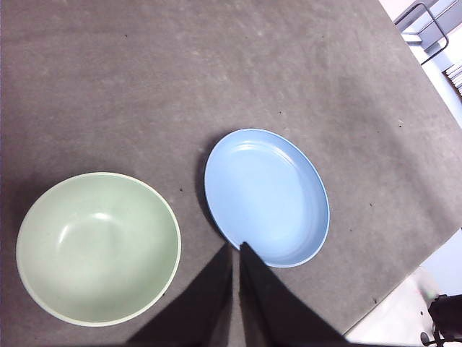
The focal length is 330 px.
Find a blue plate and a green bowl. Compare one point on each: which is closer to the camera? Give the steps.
Blue plate: pixel (265, 191), depth ≈ 46.4 cm
Green bowl: pixel (98, 246), depth ≈ 34.6 cm
Depths: 34.6 < 46.4
Answer: green bowl
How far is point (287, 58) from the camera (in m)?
0.641
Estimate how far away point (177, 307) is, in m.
0.080
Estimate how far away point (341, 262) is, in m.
0.491
